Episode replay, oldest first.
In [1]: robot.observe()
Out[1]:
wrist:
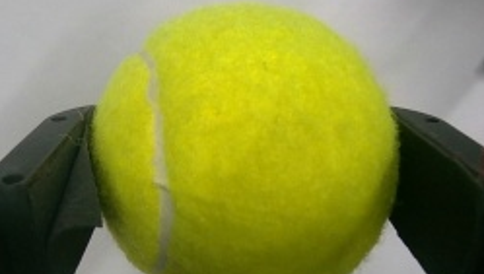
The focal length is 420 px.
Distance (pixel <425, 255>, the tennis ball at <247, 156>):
2.0in
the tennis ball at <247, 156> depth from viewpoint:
3.0in
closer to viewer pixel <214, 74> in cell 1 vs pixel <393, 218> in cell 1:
pixel <214, 74> in cell 1
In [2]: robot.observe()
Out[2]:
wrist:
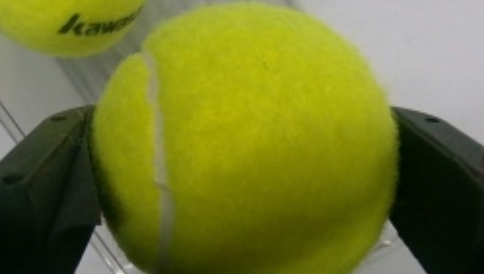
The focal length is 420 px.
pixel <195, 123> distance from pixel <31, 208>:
1.3in
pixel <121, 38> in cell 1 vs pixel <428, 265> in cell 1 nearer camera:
pixel <428, 265> in cell 1
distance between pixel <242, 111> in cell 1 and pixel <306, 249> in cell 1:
1.1in
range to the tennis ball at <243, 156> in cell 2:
3.0in
